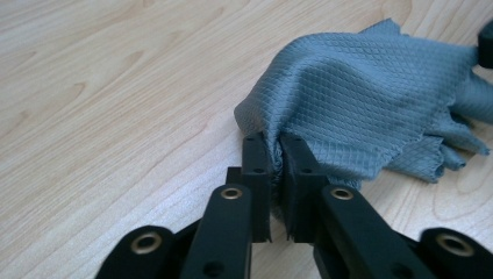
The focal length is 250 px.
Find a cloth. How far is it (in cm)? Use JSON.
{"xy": [359, 99], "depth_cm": 10.0}
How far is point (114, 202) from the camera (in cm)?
14.4
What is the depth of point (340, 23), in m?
0.21
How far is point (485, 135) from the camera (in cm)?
15.4
